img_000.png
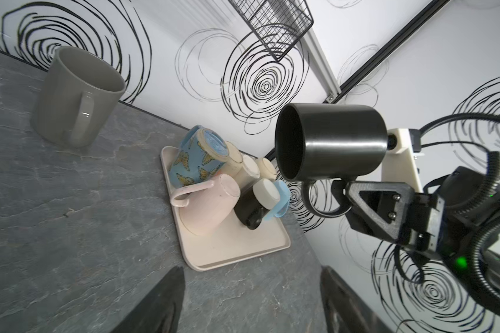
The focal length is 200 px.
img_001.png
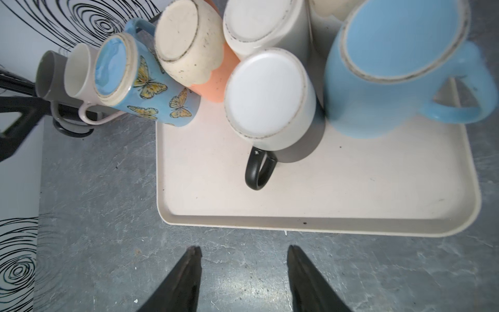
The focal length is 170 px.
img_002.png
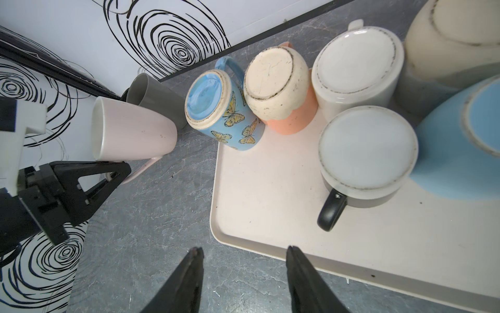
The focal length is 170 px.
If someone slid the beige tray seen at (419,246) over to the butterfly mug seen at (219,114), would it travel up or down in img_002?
up
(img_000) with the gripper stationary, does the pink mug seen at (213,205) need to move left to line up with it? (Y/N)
N
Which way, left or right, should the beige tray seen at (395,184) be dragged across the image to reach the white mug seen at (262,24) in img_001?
left
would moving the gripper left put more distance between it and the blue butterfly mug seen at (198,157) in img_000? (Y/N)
N
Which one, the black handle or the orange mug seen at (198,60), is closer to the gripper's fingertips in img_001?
the black handle
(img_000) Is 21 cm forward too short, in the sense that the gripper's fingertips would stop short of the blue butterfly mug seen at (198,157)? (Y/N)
Y
